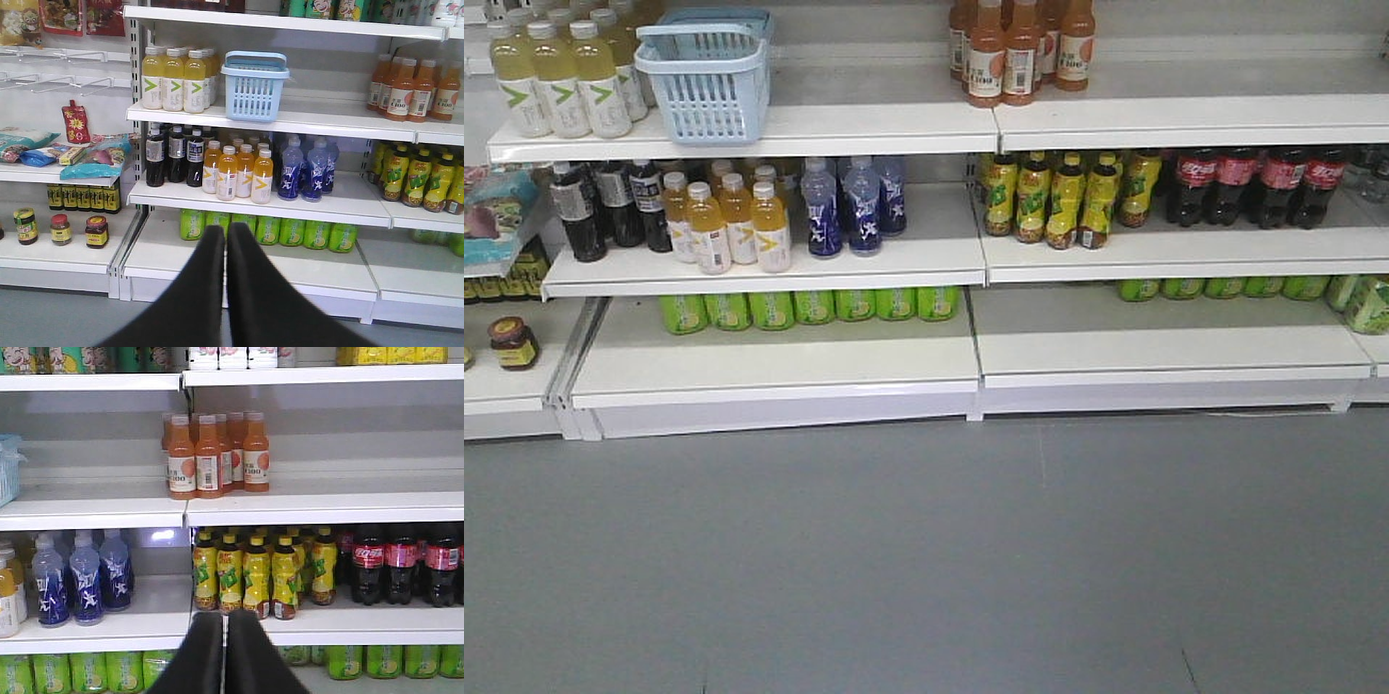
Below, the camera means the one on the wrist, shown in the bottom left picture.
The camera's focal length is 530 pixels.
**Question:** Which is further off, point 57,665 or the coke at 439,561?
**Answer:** The more distant is point 57,665.

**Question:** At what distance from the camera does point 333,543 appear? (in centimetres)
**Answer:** 111.9 cm, roughly.

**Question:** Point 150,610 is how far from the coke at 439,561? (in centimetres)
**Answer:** Just about 61.3 cm.

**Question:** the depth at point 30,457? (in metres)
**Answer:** I'd say 1.474 m.

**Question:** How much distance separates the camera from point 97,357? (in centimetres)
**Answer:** It's about 101.7 cm away.

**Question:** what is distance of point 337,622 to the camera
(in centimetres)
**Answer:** The camera is 107.9 cm from point 337,622.

